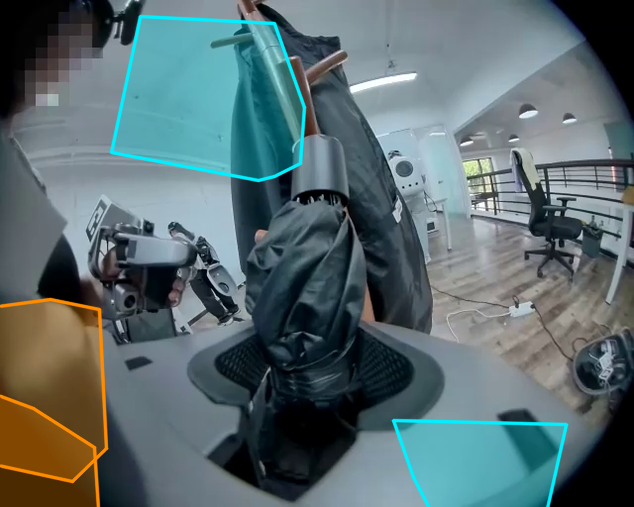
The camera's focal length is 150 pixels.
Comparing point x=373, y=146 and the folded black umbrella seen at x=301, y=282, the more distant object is point x=373, y=146.
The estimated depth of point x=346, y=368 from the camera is 9.0 cm.
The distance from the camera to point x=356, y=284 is 9.2 cm.
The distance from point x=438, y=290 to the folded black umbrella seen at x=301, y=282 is 176.6 cm.
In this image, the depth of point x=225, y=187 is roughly 332.5 cm.
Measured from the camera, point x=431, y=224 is 279.6 cm away.
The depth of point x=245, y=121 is 21.0 cm.
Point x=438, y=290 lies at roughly 126.2 cm from the camera.
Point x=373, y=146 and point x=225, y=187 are 423.7 cm apart.
